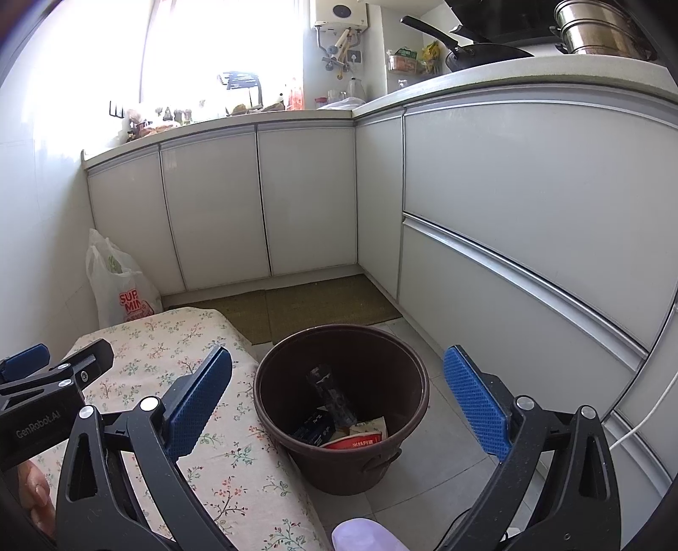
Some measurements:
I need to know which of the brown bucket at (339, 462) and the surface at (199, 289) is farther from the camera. The surface at (199, 289).
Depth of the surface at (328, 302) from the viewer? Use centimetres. 110 centimetres.
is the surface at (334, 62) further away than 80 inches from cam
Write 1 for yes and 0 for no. 0
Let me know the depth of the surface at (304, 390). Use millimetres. 492 millimetres.
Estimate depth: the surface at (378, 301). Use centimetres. 110 centimetres.
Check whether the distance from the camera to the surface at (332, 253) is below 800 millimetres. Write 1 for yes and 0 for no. 0
